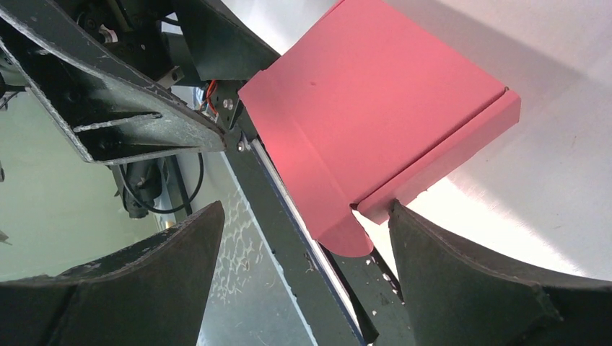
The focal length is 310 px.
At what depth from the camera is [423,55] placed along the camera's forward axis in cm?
14.6

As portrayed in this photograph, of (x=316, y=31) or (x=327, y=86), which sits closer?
(x=327, y=86)

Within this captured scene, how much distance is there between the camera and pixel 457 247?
3.61 inches

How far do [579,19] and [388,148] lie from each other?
95mm

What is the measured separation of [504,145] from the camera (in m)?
0.16

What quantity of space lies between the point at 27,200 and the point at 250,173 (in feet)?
7.12

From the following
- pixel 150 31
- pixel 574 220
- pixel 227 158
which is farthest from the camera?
pixel 227 158

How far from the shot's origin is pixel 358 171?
0.466ft

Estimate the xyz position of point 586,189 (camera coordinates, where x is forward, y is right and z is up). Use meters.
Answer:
(0.133, 0.120, -0.007)

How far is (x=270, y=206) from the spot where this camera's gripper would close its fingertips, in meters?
0.19

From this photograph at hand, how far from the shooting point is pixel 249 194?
0.37 m

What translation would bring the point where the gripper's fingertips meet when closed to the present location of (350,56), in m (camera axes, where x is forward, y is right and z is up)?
(0.019, 0.024, 0.080)

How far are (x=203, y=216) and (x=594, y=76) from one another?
0.17 meters

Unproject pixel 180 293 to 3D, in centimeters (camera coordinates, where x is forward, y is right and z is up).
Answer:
(9.8, -4.1, -3.8)

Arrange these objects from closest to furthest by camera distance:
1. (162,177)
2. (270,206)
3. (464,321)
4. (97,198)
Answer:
1. (464,321)
2. (270,206)
3. (162,177)
4. (97,198)

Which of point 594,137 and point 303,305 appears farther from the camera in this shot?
point 303,305

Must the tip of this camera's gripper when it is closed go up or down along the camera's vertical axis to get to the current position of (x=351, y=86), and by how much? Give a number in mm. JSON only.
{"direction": "up", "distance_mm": 62}

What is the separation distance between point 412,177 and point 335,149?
0.04 metres

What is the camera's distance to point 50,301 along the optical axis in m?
0.05

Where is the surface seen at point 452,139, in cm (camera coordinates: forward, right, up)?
(12.9, 6.0, 1.4)

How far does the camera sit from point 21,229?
179.7cm

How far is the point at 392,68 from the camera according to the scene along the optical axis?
152 millimetres

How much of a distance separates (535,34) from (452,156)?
0.232ft

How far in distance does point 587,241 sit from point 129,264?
0.576 ft

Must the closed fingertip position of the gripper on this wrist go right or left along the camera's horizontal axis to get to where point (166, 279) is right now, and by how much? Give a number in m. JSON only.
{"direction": "left", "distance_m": 0.039}

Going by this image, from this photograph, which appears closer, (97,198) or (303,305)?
(303,305)

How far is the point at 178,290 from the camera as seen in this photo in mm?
97
